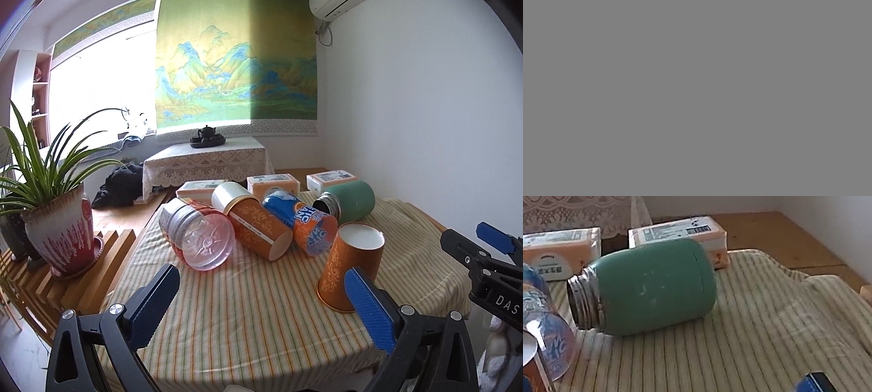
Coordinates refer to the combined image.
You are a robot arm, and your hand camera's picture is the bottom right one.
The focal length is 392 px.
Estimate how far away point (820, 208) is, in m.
1.444
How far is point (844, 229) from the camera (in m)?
1.274
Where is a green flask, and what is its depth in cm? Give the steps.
Pixel: (649, 296)
Opposite edges: (570, 307), (714, 270)
Apparent span = √((714 − 570)² + (307 − 270)²) = 149 px
True span ≈ 12.8 cm
Depth = focal length × true span ÷ apparent span = 392 × 12.8 ÷ 149 = 33.7 cm
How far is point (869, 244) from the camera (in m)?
1.126
